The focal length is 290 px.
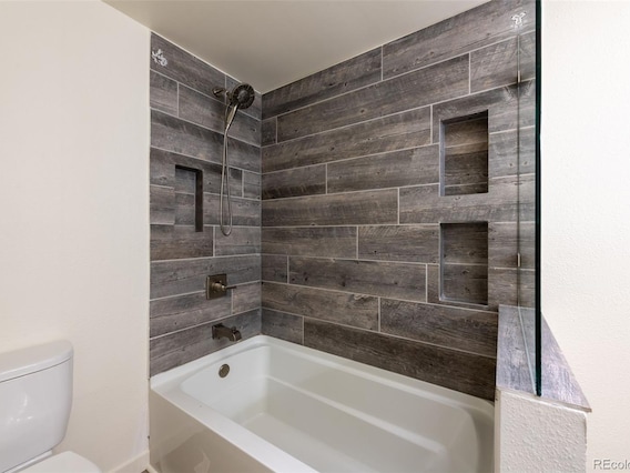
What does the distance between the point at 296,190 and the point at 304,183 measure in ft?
0.24

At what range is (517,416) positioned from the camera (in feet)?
1.79

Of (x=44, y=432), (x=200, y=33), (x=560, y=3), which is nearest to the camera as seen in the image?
(x=44, y=432)

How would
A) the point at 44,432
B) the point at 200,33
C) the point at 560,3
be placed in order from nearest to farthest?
the point at 44,432, the point at 560,3, the point at 200,33

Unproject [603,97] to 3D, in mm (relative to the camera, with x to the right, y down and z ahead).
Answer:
(1135, -547, 1172)

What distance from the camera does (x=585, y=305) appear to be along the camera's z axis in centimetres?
121

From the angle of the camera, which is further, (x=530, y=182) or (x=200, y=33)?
(x=200, y=33)

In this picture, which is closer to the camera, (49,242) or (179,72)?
(49,242)

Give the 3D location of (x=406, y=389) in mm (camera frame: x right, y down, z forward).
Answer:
(458, 767, 1477)

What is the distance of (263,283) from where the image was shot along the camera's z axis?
2133 millimetres

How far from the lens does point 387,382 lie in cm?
153

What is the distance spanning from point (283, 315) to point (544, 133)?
1.74 m

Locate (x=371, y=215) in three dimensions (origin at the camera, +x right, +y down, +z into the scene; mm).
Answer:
(314, -116, 1658)

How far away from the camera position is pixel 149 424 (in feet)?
4.91

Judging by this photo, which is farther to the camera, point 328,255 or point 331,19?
point 328,255

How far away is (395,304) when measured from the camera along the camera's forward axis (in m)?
1.59

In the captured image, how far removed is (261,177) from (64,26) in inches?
48.3

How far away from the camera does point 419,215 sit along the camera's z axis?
1.51 metres

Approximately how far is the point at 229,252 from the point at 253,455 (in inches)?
45.8

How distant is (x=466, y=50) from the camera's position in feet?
4.60

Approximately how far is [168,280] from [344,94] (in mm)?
1473

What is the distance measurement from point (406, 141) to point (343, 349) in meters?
1.24

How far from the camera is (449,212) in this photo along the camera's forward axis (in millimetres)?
1431
